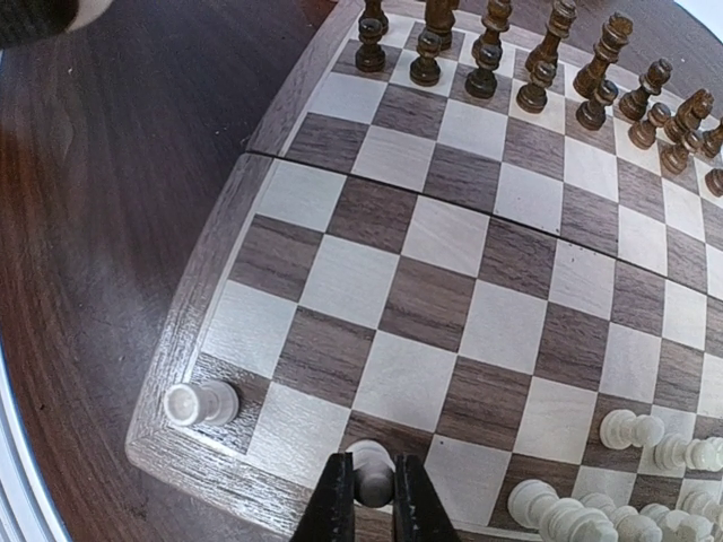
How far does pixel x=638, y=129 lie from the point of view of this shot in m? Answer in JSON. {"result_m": 0.159}
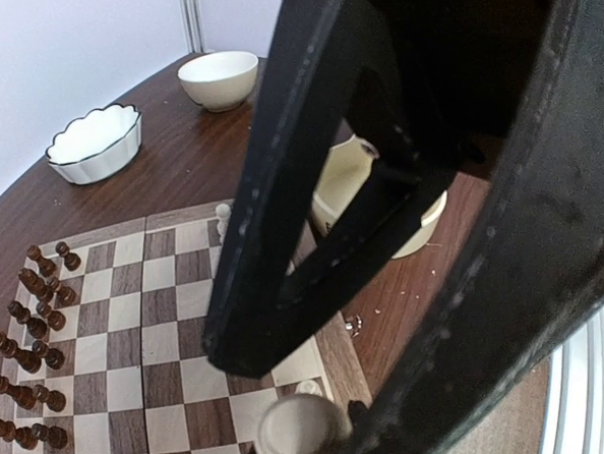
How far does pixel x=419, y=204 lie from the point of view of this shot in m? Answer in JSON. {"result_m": 0.088}
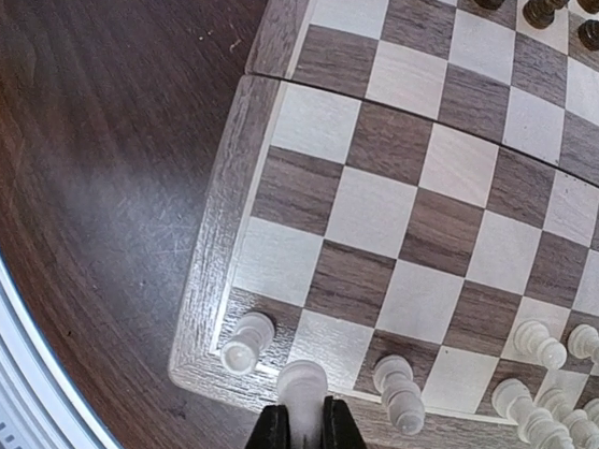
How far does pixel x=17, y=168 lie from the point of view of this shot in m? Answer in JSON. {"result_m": 0.183}
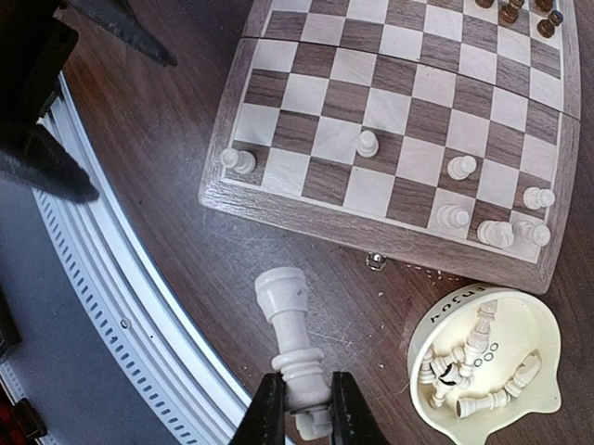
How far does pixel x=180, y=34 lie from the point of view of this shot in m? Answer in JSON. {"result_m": 0.266}
